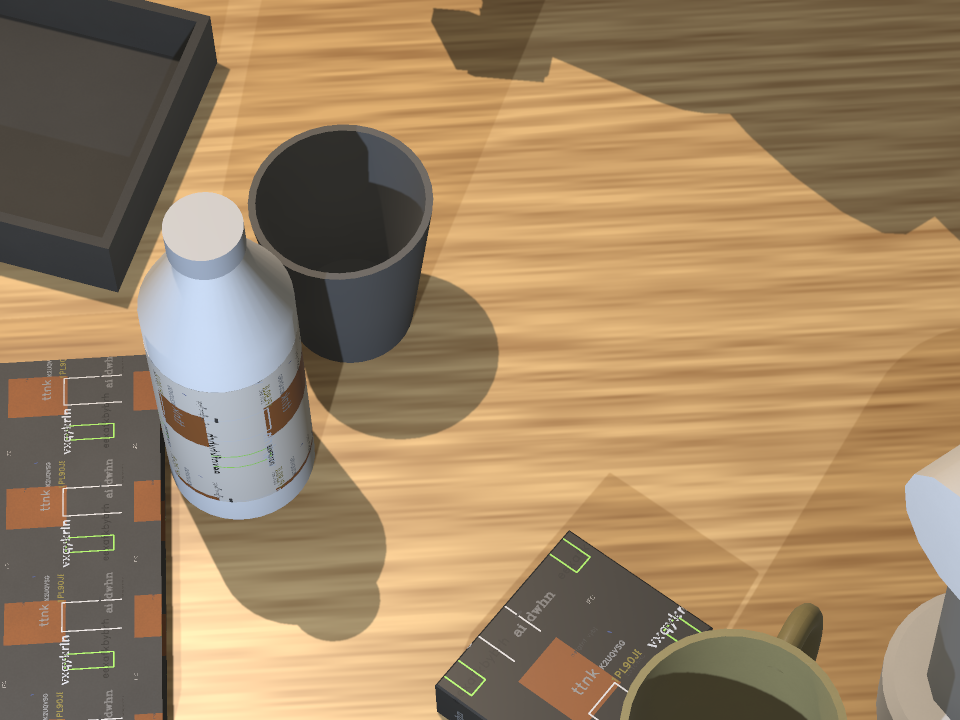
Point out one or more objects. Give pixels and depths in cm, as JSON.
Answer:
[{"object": "cup", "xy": [346, 227], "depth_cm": 135.6}]

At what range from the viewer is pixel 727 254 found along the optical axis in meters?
1.374

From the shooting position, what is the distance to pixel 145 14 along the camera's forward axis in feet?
4.616

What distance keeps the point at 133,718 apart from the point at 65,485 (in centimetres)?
10.8

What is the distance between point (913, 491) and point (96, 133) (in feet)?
1.501

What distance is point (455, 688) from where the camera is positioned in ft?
4.086

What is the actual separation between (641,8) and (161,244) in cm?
24.1

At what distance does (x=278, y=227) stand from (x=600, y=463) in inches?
6.44

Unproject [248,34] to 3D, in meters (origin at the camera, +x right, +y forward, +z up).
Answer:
(-0.103, 1.438, 0.145)

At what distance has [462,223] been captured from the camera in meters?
1.385

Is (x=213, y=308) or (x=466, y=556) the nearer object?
(x=213, y=308)

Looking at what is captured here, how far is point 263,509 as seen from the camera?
131.0 centimetres

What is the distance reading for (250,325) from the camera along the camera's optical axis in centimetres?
120.5

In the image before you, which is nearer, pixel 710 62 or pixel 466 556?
pixel 466 556

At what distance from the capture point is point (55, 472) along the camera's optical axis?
1.305 meters

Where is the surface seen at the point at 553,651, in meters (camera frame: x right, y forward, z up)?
(0.028, 1.253, -0.113)

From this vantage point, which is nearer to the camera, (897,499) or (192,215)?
(192,215)

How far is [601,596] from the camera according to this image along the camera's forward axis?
1.264 m
